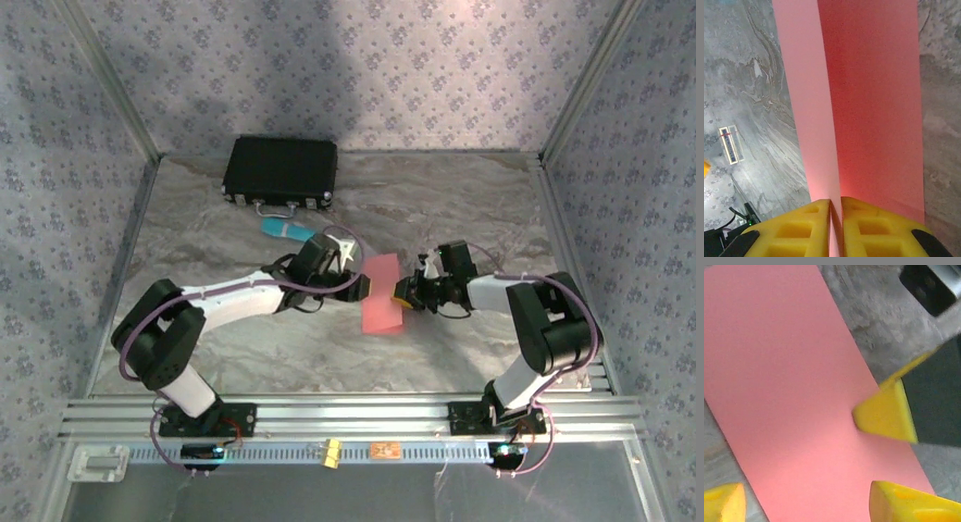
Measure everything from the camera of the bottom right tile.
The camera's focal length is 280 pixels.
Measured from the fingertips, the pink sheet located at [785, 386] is 10 cm away.
